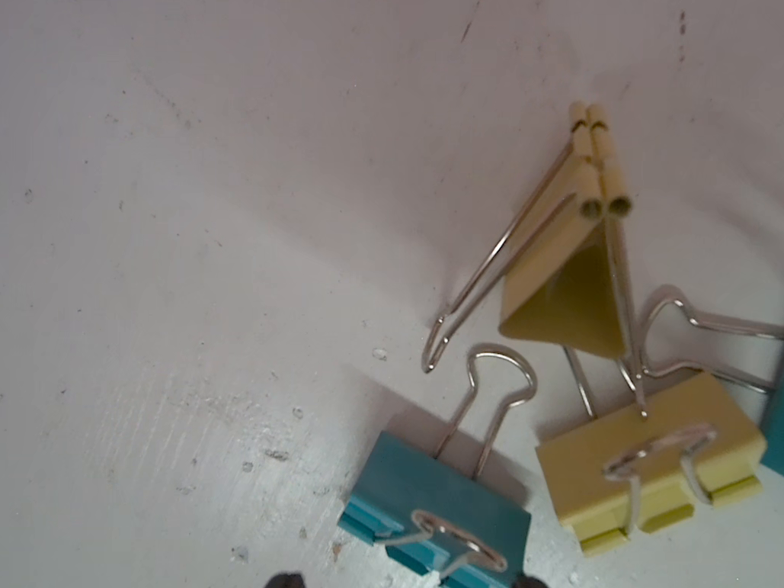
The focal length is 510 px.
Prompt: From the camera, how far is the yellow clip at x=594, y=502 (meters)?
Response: 0.129m.

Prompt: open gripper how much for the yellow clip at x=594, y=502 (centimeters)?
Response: 3.4cm.

